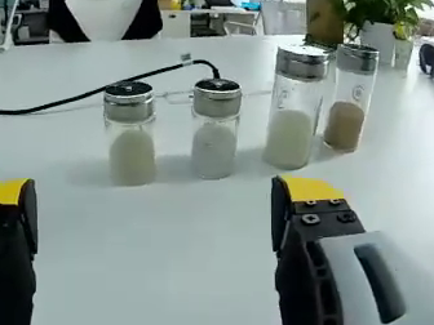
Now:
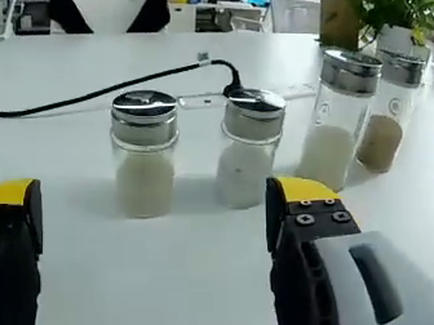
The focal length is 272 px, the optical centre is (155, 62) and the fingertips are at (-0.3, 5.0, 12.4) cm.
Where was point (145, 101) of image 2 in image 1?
[129, 89]
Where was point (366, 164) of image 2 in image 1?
[332, 145]
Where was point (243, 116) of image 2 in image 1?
[208, 99]
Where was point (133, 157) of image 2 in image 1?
[121, 135]
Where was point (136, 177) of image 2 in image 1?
[124, 153]
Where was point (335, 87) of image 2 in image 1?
[289, 75]
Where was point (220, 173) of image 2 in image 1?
[194, 150]
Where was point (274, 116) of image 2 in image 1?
[232, 97]
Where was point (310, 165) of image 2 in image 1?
[276, 146]
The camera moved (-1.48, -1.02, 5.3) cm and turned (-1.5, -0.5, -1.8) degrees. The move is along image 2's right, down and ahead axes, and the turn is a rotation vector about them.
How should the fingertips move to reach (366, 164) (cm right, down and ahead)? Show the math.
Same point in image 1: (332, 145)
Lens distortion: too large to triangulate
Depth ≈ 21.2 cm
Right of the camera ≈ 22.6 cm
Down from the camera ≈ 11.0 cm
From the fingertips = (right, down, depth) − fingertips = (22.6, 11.0, 21.2) − (-0.3, 5.0, 12.4) = (22.9, 6.0, 8.8) cm
If I closed now, would that point be between the fingertips? no
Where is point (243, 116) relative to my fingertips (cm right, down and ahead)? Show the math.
Same point in image 1: (208, 99)
Lens distortion: too large to triangulate
Depth ≈ 17.2 cm
Right of the camera ≈ 5.8 cm
Down from the camera ≈ 3.6 cm
From the fingertips = (right, down, depth) − fingertips = (5.8, 3.6, 17.2) − (-0.3, 5.0, 12.4) = (6.1, -1.4, 4.8) cm
If I closed now, would that point be between the fingertips? no
